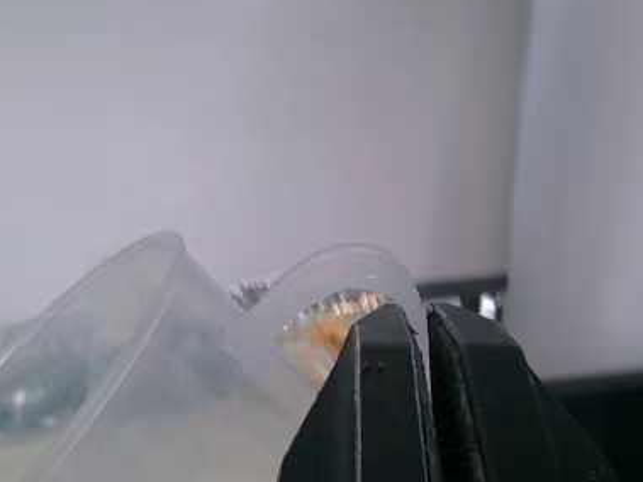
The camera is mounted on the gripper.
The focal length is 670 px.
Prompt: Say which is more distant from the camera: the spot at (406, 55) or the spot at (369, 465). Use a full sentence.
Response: Of the spot at (406, 55) and the spot at (369, 465), the camera is farther from the spot at (406, 55).

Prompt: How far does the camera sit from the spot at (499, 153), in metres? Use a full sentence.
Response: The spot at (499, 153) has a depth from the camera of 0.885 m.

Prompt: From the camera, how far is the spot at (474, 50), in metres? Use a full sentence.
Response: The range from the camera to the spot at (474, 50) is 0.834 m.

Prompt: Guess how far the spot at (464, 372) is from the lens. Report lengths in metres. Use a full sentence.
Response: The range from the camera to the spot at (464, 372) is 0.073 m.

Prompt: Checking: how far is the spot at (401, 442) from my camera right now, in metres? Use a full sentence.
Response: Seen from the camera, the spot at (401, 442) lies at a depth of 0.065 m.

